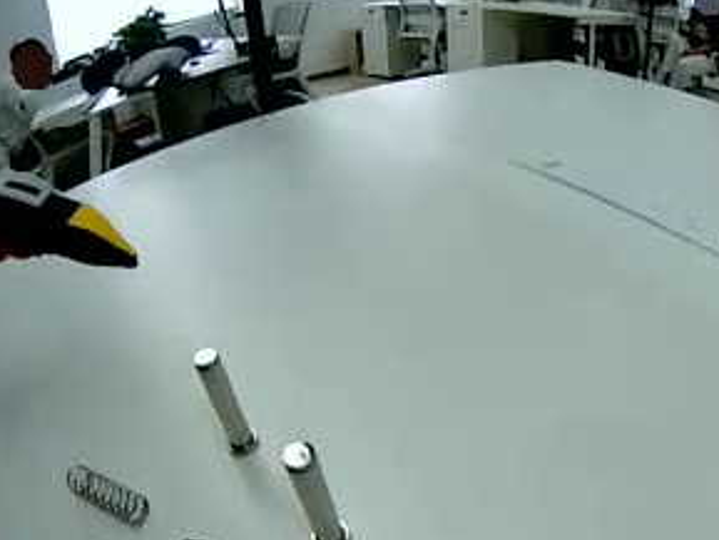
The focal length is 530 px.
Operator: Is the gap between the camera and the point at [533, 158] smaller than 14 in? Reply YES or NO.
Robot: NO
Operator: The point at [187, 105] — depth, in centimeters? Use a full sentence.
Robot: The point at [187, 105] appears at a camera distance of 271.2 cm.
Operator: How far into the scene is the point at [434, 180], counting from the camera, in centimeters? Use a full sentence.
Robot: The camera sees the point at [434, 180] at a depth of 50.2 cm.
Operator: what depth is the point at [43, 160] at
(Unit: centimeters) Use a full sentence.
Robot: The estimated depth of the point at [43, 160] from the camera is 195.0 cm.
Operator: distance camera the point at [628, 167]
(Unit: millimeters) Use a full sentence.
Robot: Relative to the camera, the point at [628, 167] sits at a depth of 505 mm.
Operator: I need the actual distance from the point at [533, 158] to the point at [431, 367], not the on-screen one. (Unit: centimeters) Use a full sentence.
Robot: The vector from the point at [533, 158] to the point at [431, 367] has a length of 34.2 cm.
